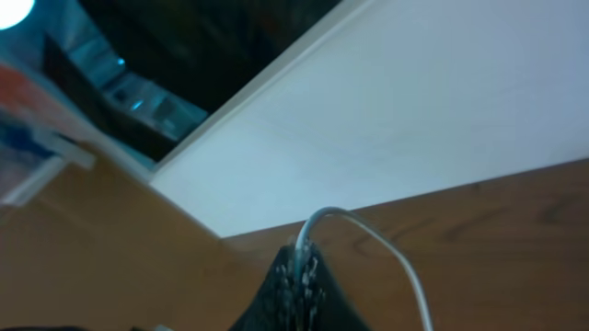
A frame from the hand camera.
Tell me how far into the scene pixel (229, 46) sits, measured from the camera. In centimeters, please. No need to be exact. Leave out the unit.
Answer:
67
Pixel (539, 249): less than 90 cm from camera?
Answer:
Yes.
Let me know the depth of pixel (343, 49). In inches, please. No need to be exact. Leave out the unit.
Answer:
17
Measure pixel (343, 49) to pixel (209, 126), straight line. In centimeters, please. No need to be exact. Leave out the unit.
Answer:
41
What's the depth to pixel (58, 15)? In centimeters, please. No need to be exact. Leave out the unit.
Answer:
77
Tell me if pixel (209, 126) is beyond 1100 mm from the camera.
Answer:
No.
